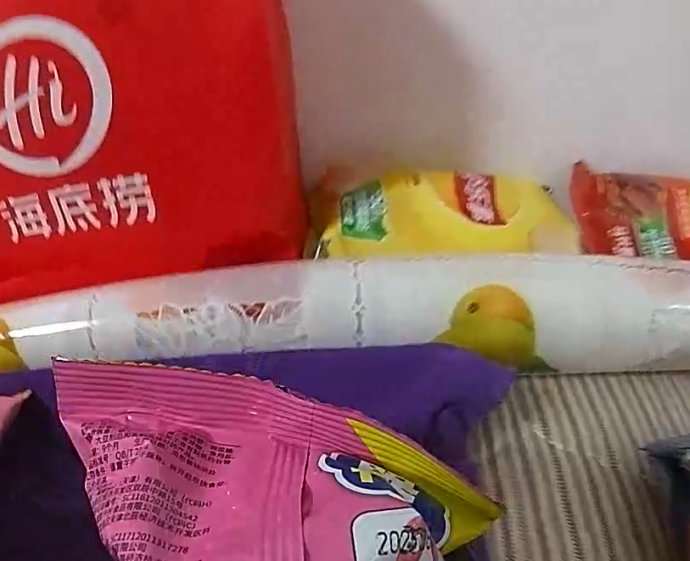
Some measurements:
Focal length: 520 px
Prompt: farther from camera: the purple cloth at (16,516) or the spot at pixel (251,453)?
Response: the purple cloth at (16,516)

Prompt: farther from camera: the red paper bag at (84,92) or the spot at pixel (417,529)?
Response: the red paper bag at (84,92)

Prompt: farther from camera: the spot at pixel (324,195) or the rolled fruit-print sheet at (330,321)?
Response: the spot at pixel (324,195)

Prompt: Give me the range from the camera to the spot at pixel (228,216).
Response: 25.3 cm

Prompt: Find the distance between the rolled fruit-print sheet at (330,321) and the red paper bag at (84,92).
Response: 15.4 cm

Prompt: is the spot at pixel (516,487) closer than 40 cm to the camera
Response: yes

